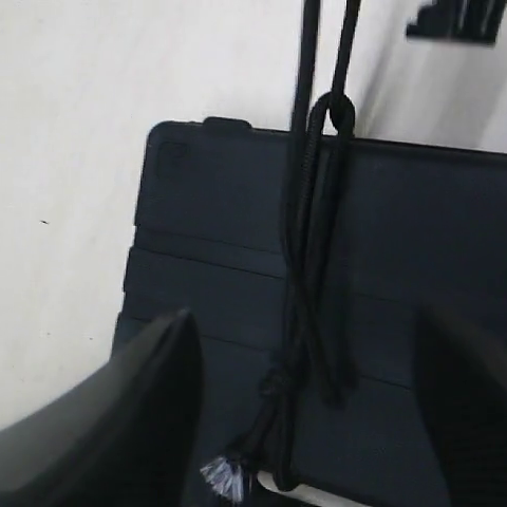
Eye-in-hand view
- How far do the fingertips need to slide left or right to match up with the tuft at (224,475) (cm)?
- 3.8 cm left.
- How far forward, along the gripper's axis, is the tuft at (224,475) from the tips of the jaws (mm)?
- Approx. 94 mm.
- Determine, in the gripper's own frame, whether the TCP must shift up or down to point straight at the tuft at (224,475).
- Down.
